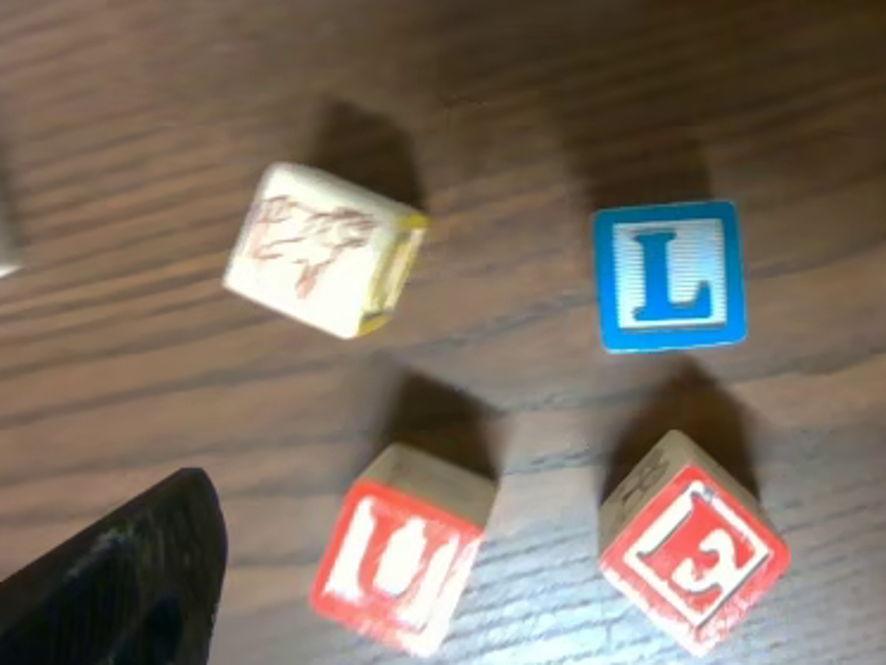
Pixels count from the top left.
1. Right or left: which way to slide the gripper toward the red-lettered block at <402, 549>?
Left
2. Right or left: which way to slide the gripper toward the blue cube at <666, 245>?
Right
3. What's the remaining forward stroke to the blue cube at <666, 245>?
74 millimetres
4. After a 70 millimetres push forward along its pointing axis, is the end effector still shy of the red-lettered block at <402, 549>? Yes or no?
No
